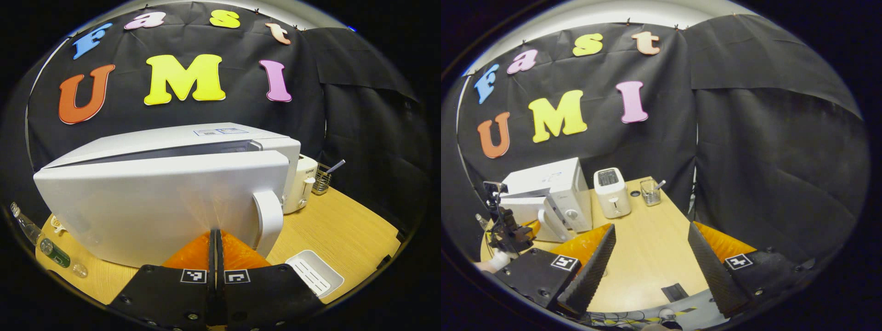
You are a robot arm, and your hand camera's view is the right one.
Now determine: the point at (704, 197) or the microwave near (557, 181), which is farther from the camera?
the point at (704, 197)
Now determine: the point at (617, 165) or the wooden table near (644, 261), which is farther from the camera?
the point at (617, 165)
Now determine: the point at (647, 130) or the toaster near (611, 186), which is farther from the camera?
the point at (647, 130)
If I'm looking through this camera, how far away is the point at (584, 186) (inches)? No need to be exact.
about 25 inches
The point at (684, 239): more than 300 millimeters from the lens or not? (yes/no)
yes
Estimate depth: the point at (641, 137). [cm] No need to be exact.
about 94 centimeters
